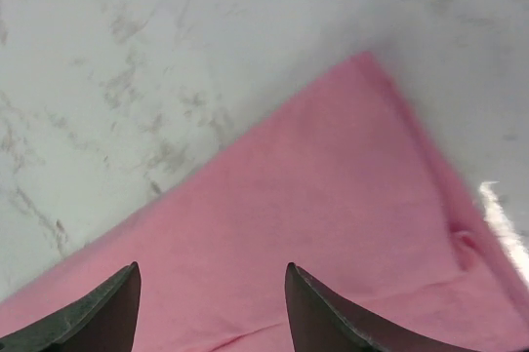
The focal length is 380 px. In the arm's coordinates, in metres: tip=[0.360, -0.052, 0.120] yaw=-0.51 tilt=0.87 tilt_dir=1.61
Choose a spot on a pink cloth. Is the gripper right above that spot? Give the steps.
Pink cloth: at (337, 187)
Spot straight below the gripper: (304, 232)
Error right in the image ≈ 0.019 m
Error up in the image ≈ 0.029 m
Image right, in the arm's axes = (cos(yaw), sin(yaw)) = (cos(-0.51), sin(-0.51)) = (0.873, -0.488)
Image up, in the arm's axes = (-sin(yaw), cos(yaw)) = (0.488, 0.873)
Move = error right * image right + error up * image up = 0.019 * (0.873, -0.488) + 0.029 * (0.488, 0.873) = (0.031, 0.016) m
Goal = tip + move = (0.360, -0.052) + (0.031, 0.016) = (0.391, -0.036) m
Length of the move = sqrt(0.031^2 + 0.016^2) = 0.035 m
Lined up (within 0.02 m)? 0.035 >= 0.02, so no
